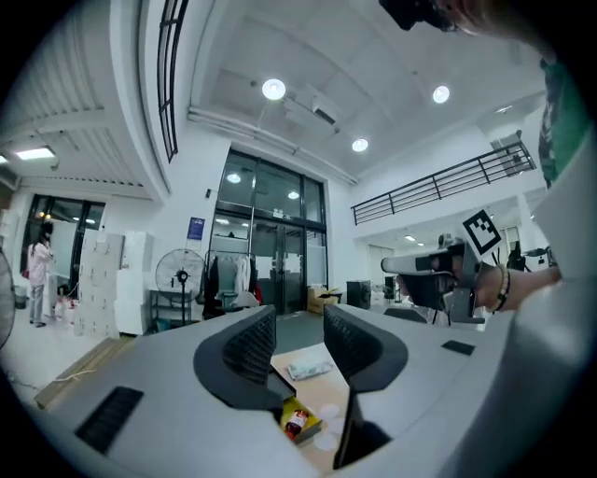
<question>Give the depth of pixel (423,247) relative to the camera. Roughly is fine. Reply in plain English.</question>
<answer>6.7 m.</answer>
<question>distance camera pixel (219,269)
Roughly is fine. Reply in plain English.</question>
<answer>Somewhere near 2.9 m.</answer>
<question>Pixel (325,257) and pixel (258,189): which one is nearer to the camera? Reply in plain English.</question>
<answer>Closer: pixel (258,189)</answer>
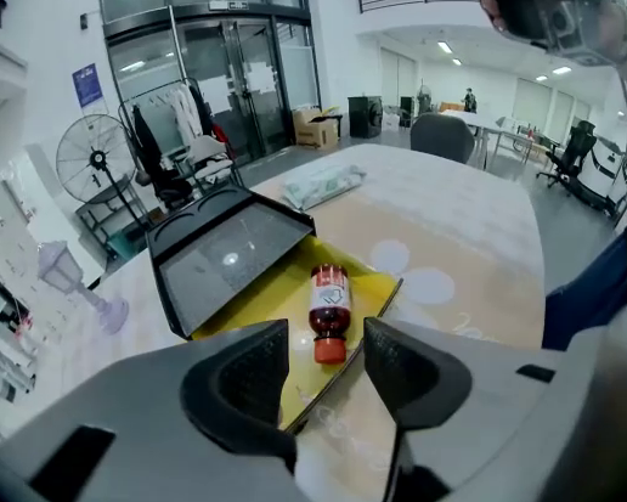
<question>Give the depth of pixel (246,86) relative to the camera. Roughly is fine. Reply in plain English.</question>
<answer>2.4 m.</answer>
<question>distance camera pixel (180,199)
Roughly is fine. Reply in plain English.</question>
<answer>Somewhere near 2.3 m.</answer>
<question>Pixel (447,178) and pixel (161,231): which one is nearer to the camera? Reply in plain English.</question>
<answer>Closer: pixel (161,231)</answer>
